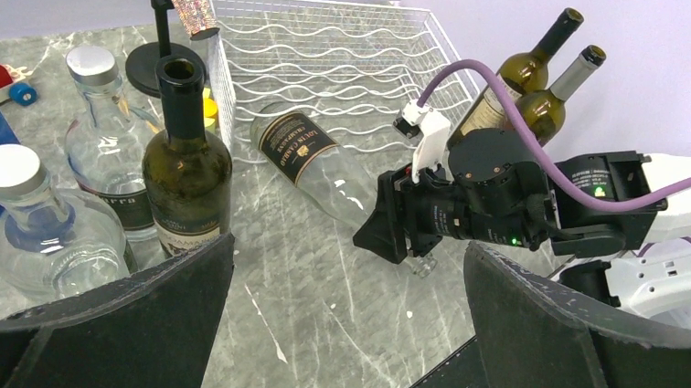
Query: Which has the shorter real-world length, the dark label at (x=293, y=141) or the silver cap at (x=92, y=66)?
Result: silver cap
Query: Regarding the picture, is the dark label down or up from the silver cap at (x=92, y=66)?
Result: down
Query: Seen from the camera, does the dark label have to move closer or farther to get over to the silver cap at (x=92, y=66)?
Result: closer
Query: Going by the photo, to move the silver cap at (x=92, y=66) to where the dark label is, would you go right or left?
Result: right
